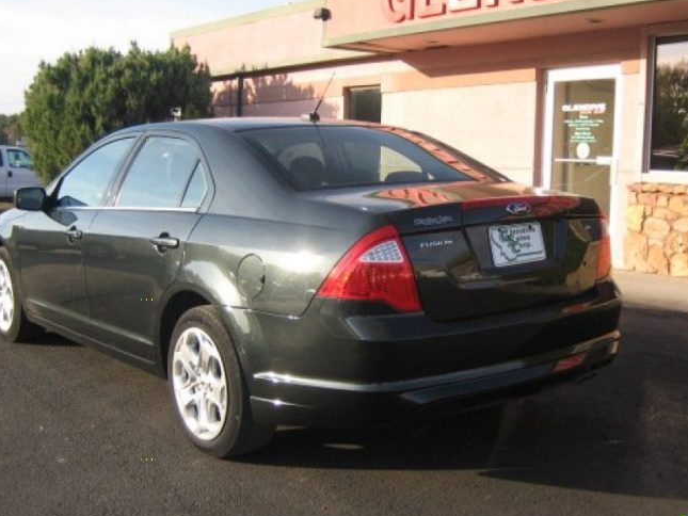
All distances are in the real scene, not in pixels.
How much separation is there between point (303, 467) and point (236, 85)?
44.5 feet

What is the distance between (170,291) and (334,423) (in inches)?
46.2

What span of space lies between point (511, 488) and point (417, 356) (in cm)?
79

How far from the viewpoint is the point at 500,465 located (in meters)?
3.72

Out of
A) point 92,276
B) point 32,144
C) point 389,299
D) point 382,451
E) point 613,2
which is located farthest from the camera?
point 32,144

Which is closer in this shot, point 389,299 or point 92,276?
point 389,299

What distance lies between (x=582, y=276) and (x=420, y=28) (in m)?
7.01

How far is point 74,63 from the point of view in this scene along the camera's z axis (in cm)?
1589

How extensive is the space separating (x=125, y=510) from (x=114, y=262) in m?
1.57

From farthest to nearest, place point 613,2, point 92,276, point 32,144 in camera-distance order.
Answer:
1. point 32,144
2. point 613,2
3. point 92,276

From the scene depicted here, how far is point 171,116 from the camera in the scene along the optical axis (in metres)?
15.9

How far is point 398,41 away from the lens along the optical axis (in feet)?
36.0

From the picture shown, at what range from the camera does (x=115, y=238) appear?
4491 millimetres

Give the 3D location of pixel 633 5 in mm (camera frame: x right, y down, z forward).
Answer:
(2881, -2514, 8027)

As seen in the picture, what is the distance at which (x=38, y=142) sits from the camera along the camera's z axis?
16.2 m

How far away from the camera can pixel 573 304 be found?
12.1 feet

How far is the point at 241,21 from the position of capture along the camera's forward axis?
52.3 feet

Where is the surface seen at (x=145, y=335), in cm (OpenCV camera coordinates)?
(-103, 40, 426)

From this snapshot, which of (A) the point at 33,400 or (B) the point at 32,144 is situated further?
(B) the point at 32,144

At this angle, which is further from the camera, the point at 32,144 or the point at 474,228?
the point at 32,144

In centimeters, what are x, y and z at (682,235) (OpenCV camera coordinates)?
(369, -25, 883)

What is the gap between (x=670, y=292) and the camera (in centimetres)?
800

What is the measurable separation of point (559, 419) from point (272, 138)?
2114mm
